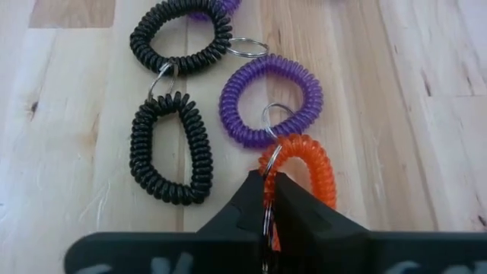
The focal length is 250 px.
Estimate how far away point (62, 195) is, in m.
0.114
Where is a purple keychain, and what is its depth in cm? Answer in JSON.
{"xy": [254, 138], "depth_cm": 12.1}
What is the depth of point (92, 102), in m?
0.128
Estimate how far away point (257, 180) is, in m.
0.096
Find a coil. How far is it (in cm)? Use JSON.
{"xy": [156, 17], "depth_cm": 13.5}
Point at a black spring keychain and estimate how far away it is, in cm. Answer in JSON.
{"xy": [178, 193], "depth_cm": 11.3}
